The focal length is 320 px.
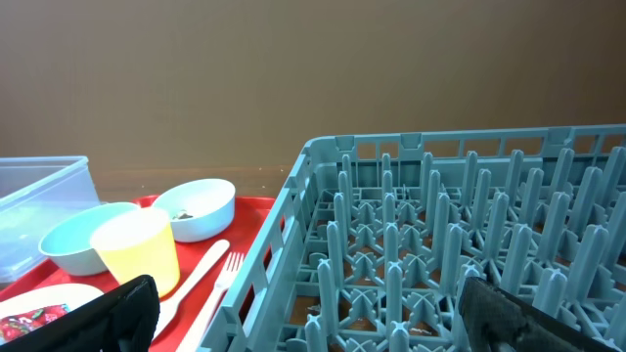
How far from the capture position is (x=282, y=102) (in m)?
0.608

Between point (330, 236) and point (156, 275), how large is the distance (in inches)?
7.56

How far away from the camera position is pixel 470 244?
1.185 feet

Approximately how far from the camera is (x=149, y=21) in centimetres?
58.0

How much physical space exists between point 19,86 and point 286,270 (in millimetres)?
764

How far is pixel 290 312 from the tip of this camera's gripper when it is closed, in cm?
24.5

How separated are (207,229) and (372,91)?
0.367 meters

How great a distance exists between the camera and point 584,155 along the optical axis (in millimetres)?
415

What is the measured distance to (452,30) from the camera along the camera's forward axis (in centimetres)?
51.1

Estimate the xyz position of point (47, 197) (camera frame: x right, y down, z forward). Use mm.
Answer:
(-372, 31, 445)

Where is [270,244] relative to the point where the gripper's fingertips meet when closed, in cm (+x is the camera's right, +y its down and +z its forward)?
(-3.6, 2.9, 19.4)

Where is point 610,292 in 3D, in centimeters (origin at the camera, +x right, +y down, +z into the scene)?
(26.1, 10.2, 27.4)

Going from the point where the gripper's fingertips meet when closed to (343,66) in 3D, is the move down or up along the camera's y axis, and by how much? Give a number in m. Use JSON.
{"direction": "up", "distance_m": 0.227}

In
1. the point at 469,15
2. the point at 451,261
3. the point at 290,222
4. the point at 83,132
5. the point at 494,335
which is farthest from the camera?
the point at 83,132

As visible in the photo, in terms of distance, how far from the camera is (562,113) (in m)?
0.536

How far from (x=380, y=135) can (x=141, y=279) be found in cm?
41.4

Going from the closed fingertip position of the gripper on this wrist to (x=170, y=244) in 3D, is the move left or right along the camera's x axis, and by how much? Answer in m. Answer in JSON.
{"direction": "left", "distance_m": 0.151}

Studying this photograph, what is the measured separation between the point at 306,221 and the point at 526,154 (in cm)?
31.7

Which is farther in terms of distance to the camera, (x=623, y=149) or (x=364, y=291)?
(x=623, y=149)

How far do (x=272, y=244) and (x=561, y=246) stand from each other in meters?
0.304

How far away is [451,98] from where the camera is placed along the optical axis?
555 mm

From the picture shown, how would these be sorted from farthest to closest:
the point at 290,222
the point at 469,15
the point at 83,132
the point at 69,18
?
the point at 83,132 > the point at 69,18 > the point at 469,15 > the point at 290,222

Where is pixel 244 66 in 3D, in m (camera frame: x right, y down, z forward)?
(-0.123, -0.202, 0.591)

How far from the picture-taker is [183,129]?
2.179ft

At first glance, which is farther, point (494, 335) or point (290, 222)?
point (290, 222)

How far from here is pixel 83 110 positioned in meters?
0.681
